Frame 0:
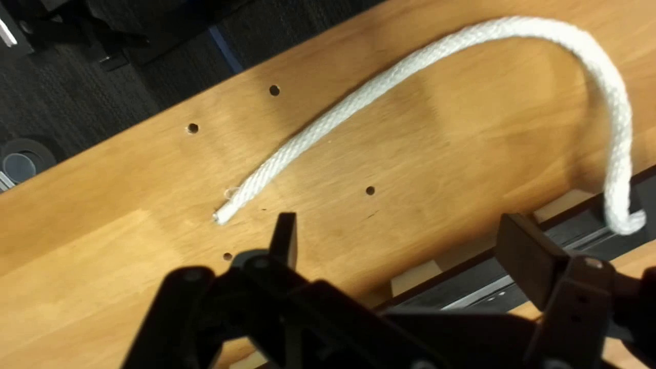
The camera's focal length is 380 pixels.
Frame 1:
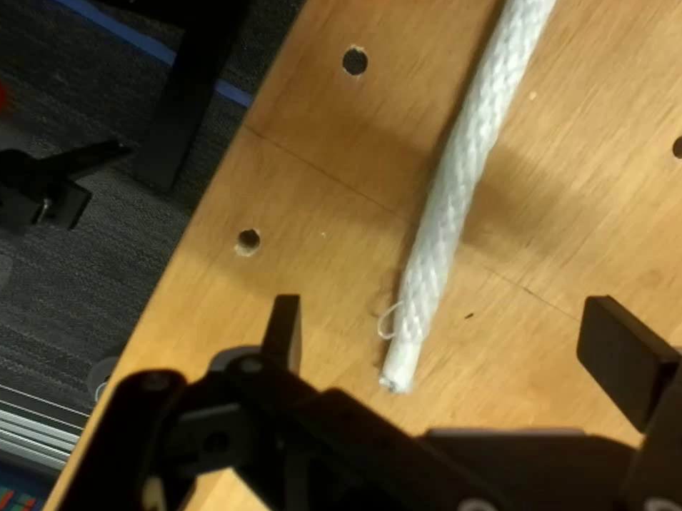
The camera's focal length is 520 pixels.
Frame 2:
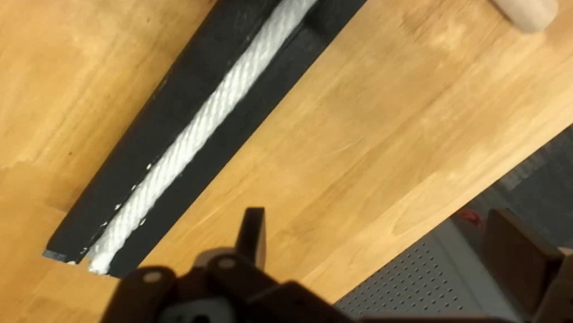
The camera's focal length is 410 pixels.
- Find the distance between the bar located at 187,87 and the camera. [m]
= 0.263
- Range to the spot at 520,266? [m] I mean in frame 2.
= 0.132
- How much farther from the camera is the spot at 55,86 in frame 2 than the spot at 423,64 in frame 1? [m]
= 0.116
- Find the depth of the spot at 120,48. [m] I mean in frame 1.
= 0.869
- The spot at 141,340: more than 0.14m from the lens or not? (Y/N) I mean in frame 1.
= Y
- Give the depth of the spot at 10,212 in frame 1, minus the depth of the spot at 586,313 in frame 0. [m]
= 0.138
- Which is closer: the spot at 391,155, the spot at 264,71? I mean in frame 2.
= spot at 264,71
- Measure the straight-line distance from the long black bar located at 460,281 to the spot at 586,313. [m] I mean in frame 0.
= 0.280
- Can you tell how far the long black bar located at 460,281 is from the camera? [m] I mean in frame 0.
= 0.352
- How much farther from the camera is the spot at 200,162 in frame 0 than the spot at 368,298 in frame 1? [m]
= 0.122
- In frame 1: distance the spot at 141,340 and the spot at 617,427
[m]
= 0.224
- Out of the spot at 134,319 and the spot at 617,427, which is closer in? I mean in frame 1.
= spot at 617,427
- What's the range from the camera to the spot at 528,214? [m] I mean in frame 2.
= 1.663
